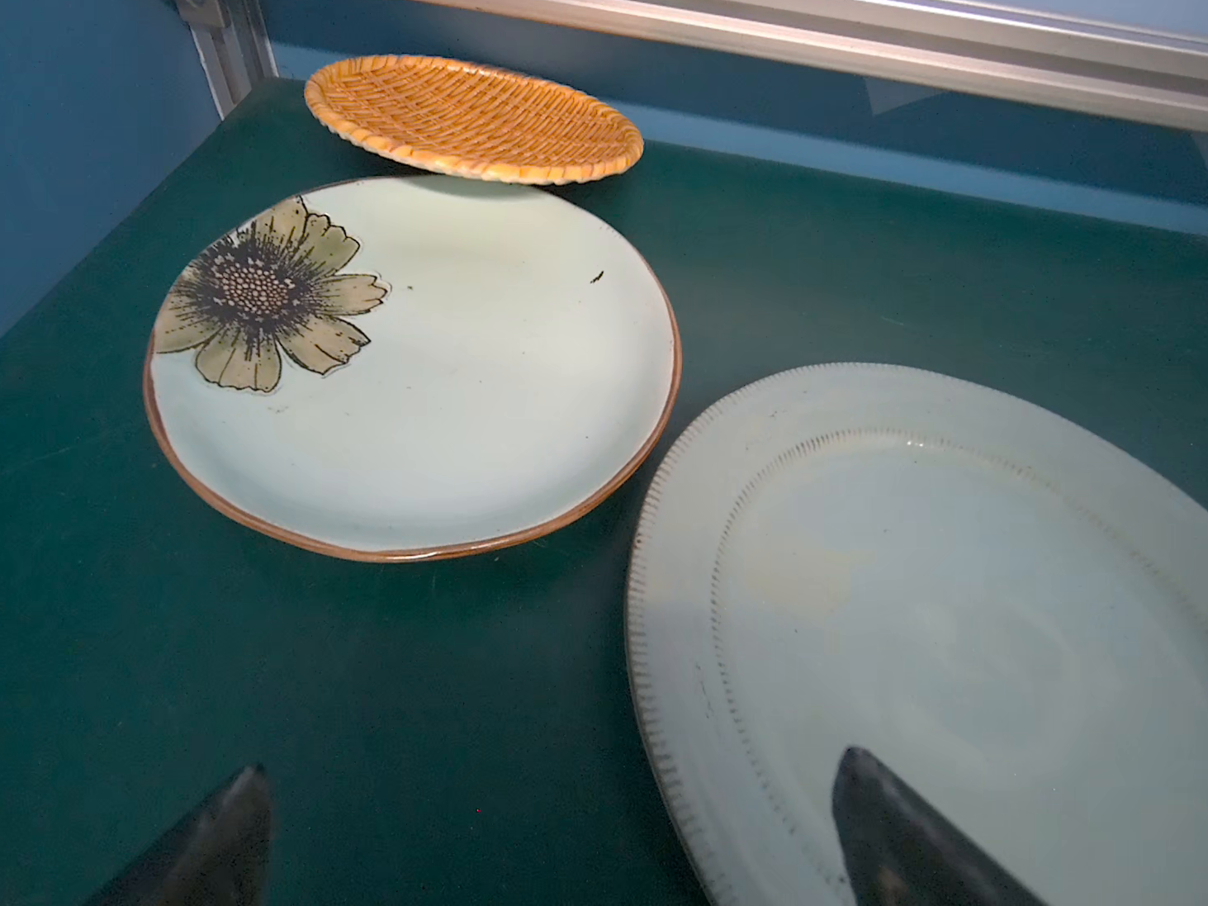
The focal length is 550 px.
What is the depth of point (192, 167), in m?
0.307
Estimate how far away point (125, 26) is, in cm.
30.5
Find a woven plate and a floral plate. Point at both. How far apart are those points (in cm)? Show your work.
Woven plate: at (463, 119), depth: about 32.3 cm
Floral plate: at (414, 374), depth: about 22.3 cm
Gap in the image plane: about 15.5 cm
Depth gap = 32.3 - 22.3 = 10.0 cm
Straight-line distance = sqrt(gap in the image plane^2 + depth gap^2) = sqrt(15.5^2 + 10.0^2) = 18.4 cm
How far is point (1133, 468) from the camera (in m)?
0.203
